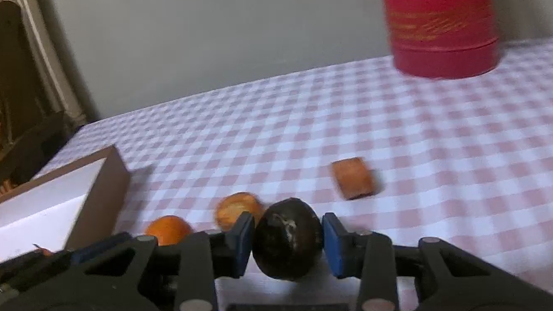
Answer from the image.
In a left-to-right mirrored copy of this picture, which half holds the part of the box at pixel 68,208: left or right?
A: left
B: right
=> B: right
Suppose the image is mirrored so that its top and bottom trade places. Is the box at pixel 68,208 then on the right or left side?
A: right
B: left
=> B: left
